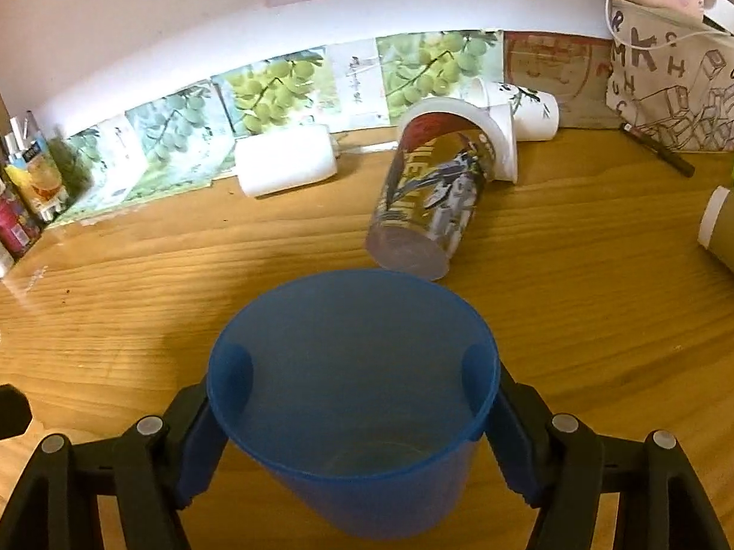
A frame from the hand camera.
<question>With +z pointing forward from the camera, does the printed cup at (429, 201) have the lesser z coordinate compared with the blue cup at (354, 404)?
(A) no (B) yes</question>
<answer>(A) no</answer>
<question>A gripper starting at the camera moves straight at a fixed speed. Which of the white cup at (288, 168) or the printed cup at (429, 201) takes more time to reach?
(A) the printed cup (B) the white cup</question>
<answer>(B) the white cup</answer>
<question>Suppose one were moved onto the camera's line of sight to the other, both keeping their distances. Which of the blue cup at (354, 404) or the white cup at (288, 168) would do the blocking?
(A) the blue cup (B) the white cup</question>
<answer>(A) the blue cup</answer>
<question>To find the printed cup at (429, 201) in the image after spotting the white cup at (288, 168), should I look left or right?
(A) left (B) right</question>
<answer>(B) right</answer>
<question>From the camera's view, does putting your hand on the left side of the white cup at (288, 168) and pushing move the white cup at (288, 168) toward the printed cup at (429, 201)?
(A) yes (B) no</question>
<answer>(A) yes</answer>
